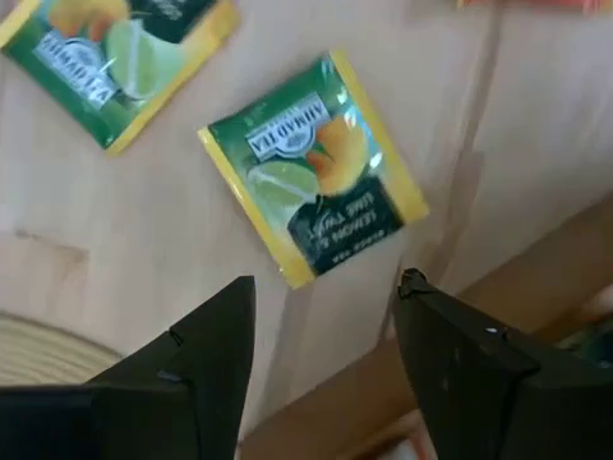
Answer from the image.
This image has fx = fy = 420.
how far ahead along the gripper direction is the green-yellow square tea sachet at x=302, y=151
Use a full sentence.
Measured along the approach axis, the fingertips are short of the green-yellow square tea sachet at x=302, y=151 by 6.8 centimeters.
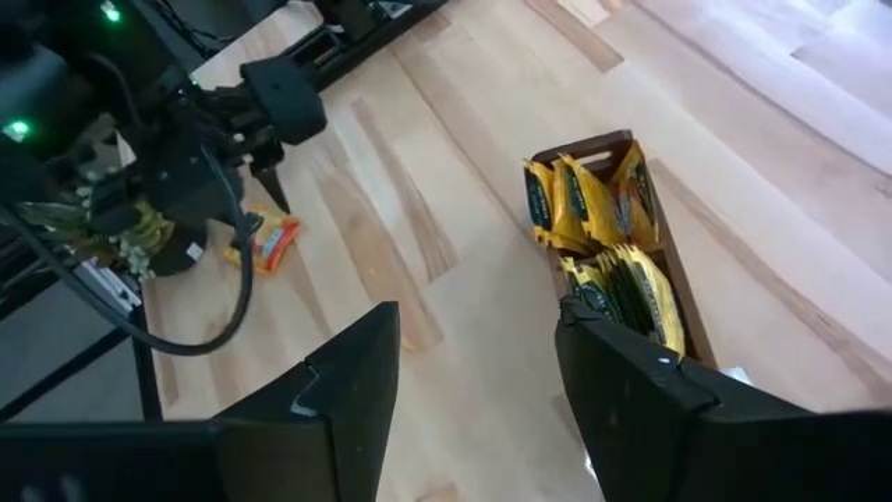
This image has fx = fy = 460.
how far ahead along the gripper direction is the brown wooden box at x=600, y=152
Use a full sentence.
Measured along the approach axis, the fingertips are short of the brown wooden box at x=600, y=152 by 21.9 centimeters.
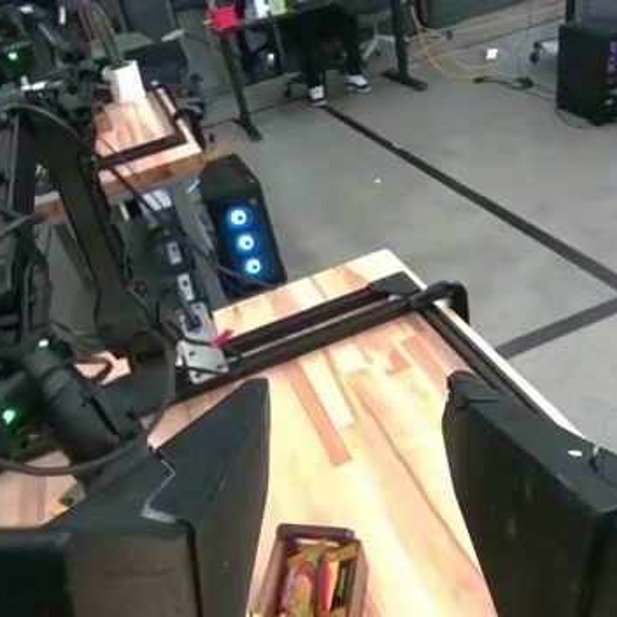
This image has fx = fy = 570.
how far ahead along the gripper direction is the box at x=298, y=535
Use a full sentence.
Measured along the approach axis, the fingertips are short of the box at x=298, y=535 by 30.7 centimeters.
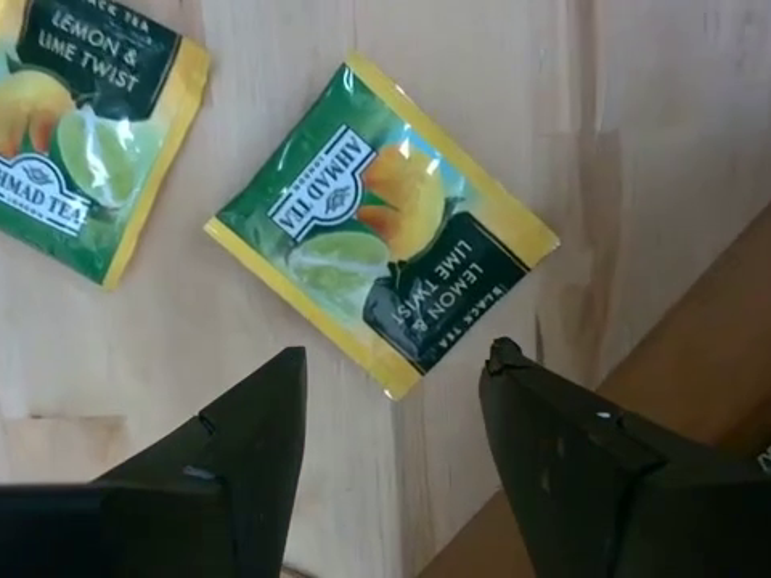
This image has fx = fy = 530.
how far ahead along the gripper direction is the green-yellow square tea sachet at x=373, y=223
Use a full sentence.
Measured along the approach axis, the fingertips are short of the green-yellow square tea sachet at x=373, y=223 by 4.6 centimeters.
